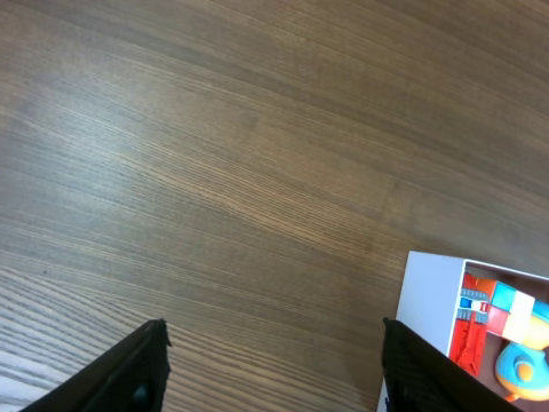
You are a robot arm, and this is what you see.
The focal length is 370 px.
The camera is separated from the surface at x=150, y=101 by 36.6 centimetres.
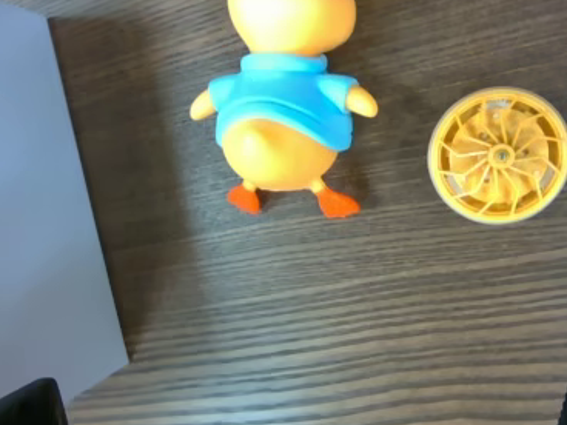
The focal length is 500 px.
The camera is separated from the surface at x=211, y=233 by 25.4 centimetres.
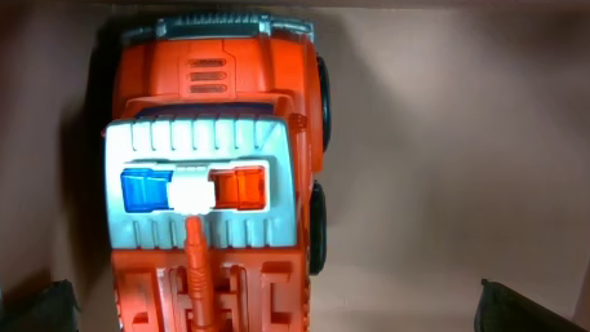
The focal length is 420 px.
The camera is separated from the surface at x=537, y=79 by 15.1 centimetres.
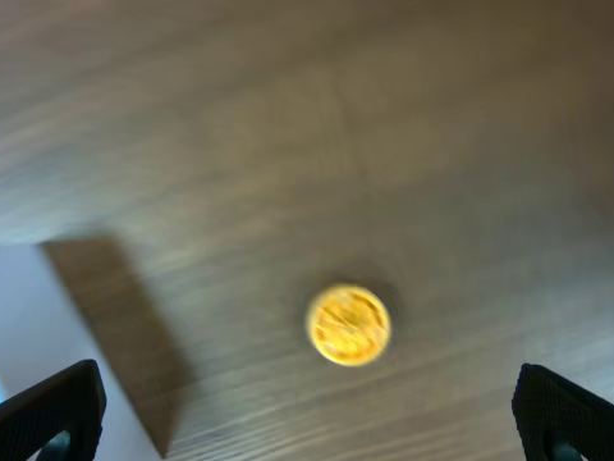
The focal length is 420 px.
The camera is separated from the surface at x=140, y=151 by 31.0 centimetres.
